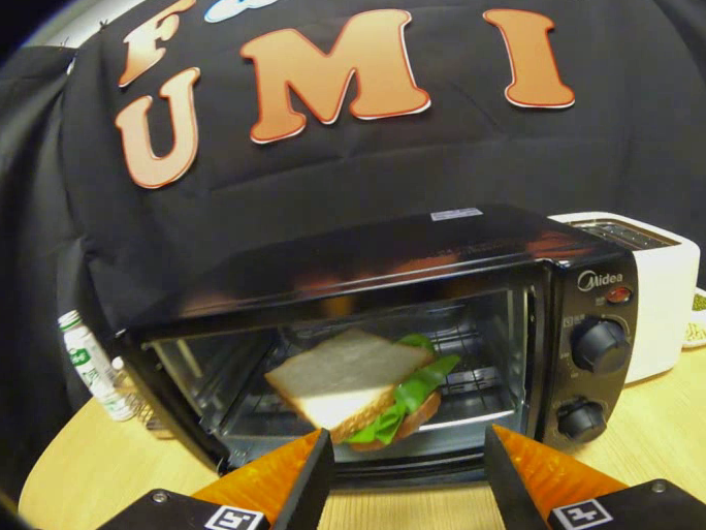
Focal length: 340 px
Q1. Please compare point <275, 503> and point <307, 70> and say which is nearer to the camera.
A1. point <275, 503>

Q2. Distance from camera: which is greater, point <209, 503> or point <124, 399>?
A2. point <124, 399>

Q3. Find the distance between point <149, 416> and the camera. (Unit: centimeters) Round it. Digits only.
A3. 33

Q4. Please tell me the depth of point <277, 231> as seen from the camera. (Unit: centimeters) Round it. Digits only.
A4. 63

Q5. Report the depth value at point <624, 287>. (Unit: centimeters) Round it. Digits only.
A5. 13

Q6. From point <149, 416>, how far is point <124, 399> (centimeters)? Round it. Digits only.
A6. 6

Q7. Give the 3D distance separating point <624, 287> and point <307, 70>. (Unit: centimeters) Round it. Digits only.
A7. 63

